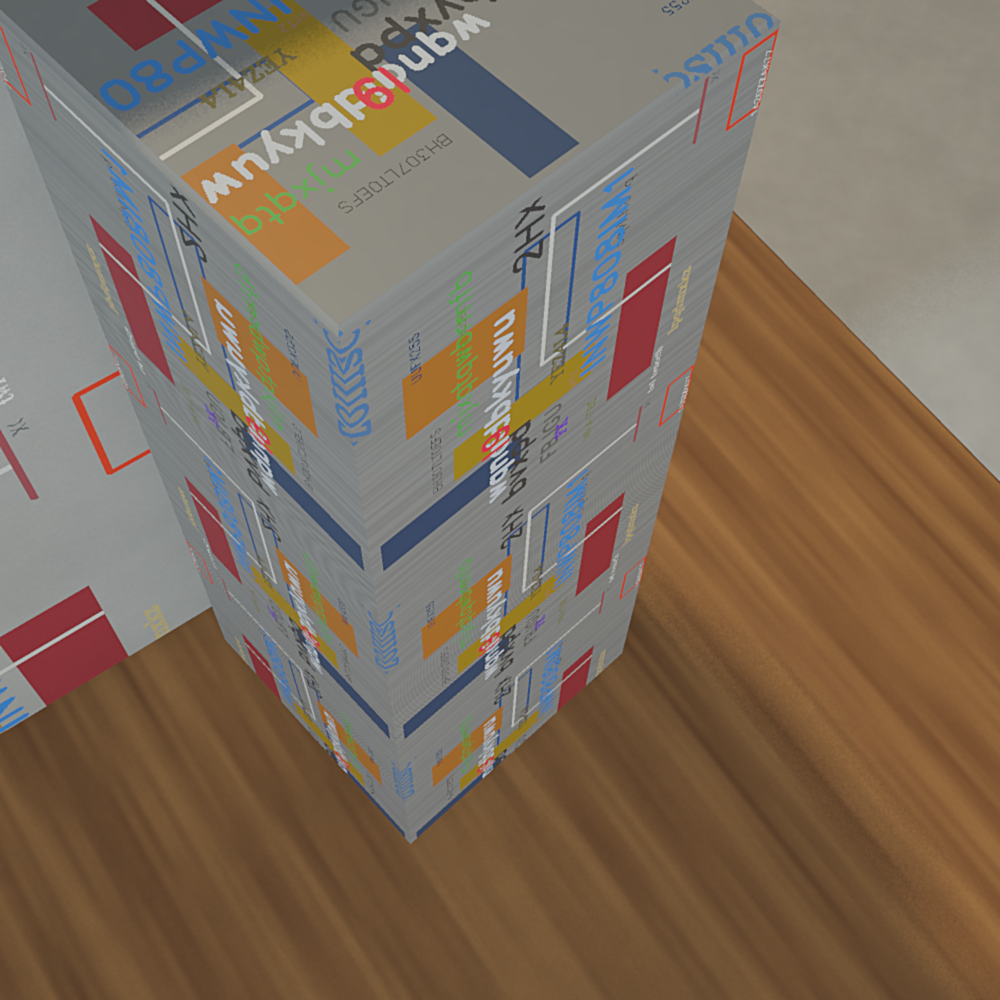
Taking depth into account, what's the distance between the point at (62, 638) and the box located at (402, 325) (cm)? Number only. Answer: 19.7
Taking depth into account, what's the distance between the point at (953, 338) and the point at (739, 199) (cm)? Number only. Answer: 25.2
Taking depth into account, what's the distance between the point at (808, 842) and the point at (771, 78) (cm)? Number only. Answer: 125.8
Taking depth into account, what's the distance between the point at (326, 82) and the point at (285, 566) (cm)? Number only. Answer: 9.9
If I'm looking through this camera, how far away is the box located at (402, 325) (cm)? Number only. Answer: 15.5
What's the z-distance of the point at (62, 638) from the camera (cm)? Number only. Answer: 32.2
